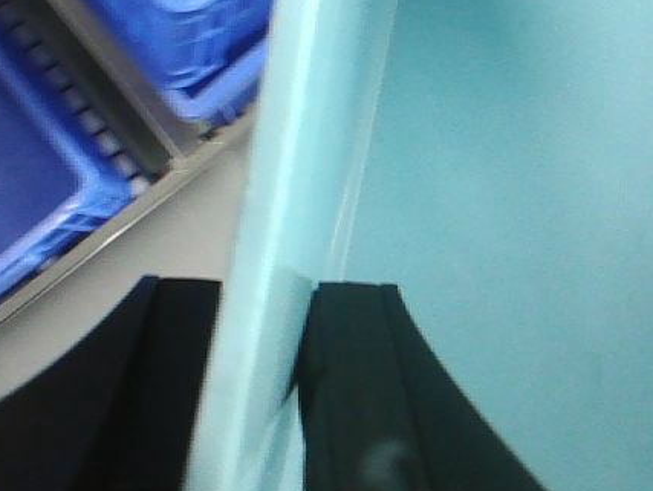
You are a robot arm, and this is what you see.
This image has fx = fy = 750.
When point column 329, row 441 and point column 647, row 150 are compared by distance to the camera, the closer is point column 329, row 441.
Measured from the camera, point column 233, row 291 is 8.8 cm away.
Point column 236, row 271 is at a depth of 8.9 cm.
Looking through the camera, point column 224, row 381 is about 8.3 cm away.
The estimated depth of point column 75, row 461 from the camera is 7.0 cm.
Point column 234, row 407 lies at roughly 8.2 cm from the camera.
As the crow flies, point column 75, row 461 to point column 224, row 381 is 1.8 cm.
